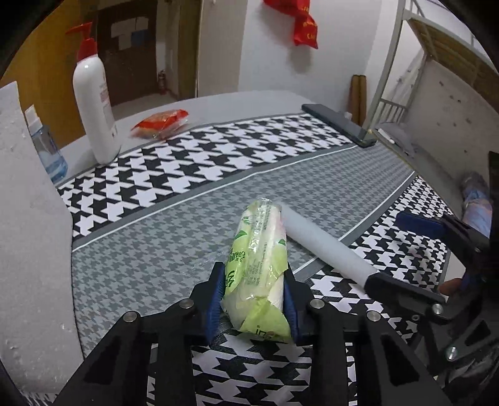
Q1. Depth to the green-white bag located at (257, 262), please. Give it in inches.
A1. 3.9 in

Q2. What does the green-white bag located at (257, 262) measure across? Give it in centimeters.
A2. 3.3 cm

